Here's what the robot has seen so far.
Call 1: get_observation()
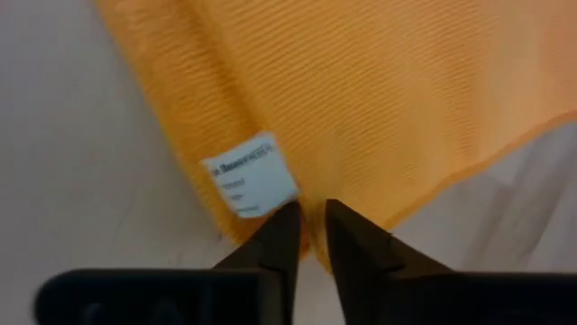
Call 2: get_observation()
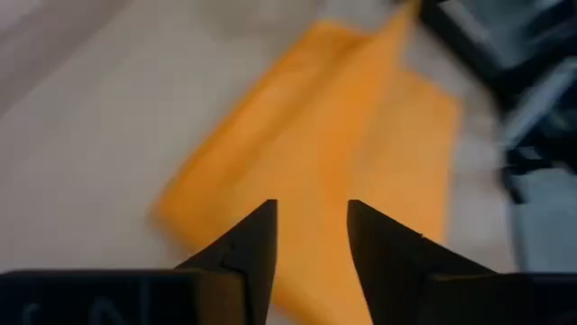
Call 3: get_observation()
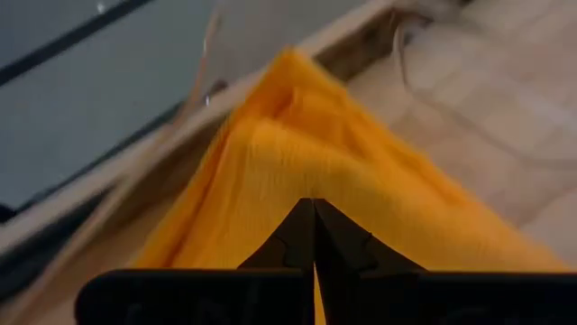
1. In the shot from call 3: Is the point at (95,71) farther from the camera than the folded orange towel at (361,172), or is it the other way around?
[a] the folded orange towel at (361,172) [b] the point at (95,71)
[b] the point at (95,71)
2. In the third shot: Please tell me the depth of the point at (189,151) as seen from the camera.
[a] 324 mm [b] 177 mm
[b] 177 mm
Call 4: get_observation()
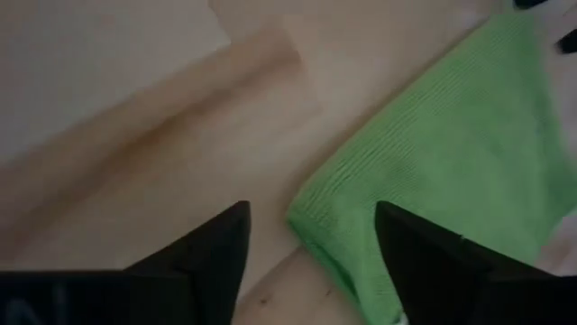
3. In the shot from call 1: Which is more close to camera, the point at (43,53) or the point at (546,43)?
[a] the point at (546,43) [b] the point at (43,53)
[b] the point at (43,53)
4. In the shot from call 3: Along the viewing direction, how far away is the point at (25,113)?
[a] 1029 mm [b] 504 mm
[a] 1029 mm
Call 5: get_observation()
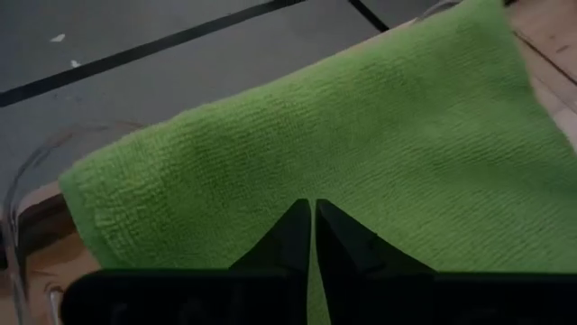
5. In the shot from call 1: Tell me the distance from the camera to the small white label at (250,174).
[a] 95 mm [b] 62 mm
[a] 95 mm
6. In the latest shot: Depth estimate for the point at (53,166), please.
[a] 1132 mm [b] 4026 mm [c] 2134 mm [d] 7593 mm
[a] 1132 mm
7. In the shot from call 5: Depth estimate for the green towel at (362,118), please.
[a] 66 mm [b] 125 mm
[b] 125 mm
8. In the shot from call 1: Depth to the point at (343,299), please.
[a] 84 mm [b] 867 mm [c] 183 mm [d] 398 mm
[a] 84 mm
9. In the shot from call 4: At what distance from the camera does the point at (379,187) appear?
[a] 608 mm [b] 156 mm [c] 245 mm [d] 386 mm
[b] 156 mm
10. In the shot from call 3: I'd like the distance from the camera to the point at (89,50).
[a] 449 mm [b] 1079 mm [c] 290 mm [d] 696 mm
[b] 1079 mm
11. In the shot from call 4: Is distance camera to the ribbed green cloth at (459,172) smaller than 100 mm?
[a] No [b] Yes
[a] No
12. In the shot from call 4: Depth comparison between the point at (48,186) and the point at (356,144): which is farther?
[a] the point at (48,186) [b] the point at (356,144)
[b] the point at (356,144)
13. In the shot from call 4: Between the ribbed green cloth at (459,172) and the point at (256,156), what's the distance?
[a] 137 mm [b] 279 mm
[a] 137 mm
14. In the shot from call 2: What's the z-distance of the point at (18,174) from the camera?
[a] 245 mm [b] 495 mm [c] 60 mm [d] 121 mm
[d] 121 mm
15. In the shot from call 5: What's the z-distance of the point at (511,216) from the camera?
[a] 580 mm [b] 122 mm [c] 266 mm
[b] 122 mm
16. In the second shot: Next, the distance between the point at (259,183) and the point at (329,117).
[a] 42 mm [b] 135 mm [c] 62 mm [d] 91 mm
[d] 91 mm
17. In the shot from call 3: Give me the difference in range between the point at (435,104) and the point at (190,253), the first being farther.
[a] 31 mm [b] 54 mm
[a] 31 mm
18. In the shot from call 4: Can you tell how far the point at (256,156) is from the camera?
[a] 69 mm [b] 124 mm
[b] 124 mm
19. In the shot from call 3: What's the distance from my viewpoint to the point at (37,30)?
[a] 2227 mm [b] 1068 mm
[b] 1068 mm
